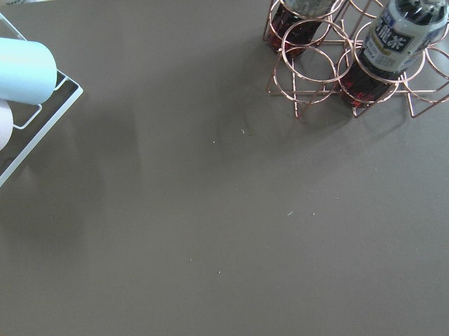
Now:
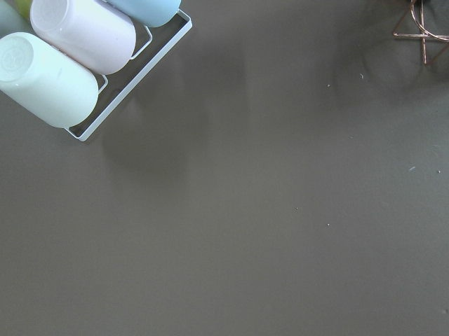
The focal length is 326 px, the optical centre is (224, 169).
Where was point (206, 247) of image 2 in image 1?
[106, 308]
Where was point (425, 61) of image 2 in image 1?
[296, 114]
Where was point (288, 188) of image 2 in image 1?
[181, 242]
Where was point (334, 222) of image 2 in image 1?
[225, 271]
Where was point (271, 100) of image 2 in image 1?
[162, 159]
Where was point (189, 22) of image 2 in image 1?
[79, 88]
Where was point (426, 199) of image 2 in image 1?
[303, 241]
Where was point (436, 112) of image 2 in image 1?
[308, 160]
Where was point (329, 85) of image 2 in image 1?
[214, 142]
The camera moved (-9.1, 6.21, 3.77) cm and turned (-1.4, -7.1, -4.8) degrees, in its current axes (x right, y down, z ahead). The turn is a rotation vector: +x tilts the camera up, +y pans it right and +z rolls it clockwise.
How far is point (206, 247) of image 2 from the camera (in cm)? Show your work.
In image 1: (106, 308)
Lens distortion: small
Corrected for the turn = (106, 308) rotated by (1.4, 7.1, 4.8) degrees = (141, 285)
Shift in x = 141 - 206 = -65 px
Pixels from centre = 141 - 224 = -83 px
Depth = (focal length * move right - pixels from centre * move ahead) / shift = (326 * (-9.1) - (-83) * 3.77) / (-65) = (-2966.6 - (-312.91)) / (-65) = -2653.69 / (-65) = 40.8 cm
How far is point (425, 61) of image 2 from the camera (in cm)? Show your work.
In image 1: (296, 114)
Lens distortion: small
Corrected for the turn = (296, 114) rotated by (1.4, 7.1, 4.8) degrees = (345, 112)
Shift in x = 345 - 425 = -80 px
Pixels from centre = 345 - 224 = 121 px
Depth = (focal length * move right - pixels from centre * move ahead) / shift = (326 * (-9.1) - 121 * 3.77) / (-80) = (-2966.6 - 456.17) / (-80) = -3422.77 / (-80) = 42.8 cm
